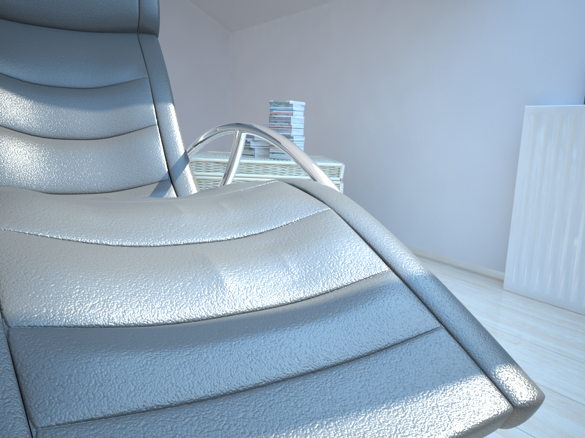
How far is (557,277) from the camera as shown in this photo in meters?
2.04

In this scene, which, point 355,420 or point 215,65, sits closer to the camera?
point 355,420

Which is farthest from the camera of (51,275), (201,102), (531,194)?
(201,102)

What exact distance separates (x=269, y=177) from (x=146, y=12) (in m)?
0.88

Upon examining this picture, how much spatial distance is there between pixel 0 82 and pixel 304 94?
243cm

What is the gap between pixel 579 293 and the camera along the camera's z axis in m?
1.96

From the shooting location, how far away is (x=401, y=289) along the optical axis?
732mm

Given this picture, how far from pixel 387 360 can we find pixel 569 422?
0.85m

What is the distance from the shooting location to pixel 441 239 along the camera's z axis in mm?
2680

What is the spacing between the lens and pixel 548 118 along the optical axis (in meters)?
2.03

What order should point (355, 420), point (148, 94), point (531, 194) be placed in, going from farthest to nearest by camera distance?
point (531, 194) > point (148, 94) > point (355, 420)

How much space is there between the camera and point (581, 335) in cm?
175

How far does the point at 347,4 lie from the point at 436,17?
77cm

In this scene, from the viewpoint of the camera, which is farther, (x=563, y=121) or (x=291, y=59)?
(x=291, y=59)

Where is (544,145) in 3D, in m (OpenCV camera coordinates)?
(1.02, -0.30, 2.05)

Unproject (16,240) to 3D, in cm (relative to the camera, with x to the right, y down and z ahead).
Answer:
(-33, 3, 61)

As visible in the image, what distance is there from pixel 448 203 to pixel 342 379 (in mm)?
2199

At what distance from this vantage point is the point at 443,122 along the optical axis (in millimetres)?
2623

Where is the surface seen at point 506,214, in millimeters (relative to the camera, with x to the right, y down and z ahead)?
(992, -23, 2350)

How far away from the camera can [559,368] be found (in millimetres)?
1481

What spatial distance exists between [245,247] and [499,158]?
6.32 ft

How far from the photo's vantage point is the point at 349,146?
3.27 metres

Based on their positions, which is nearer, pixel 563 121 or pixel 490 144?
pixel 563 121
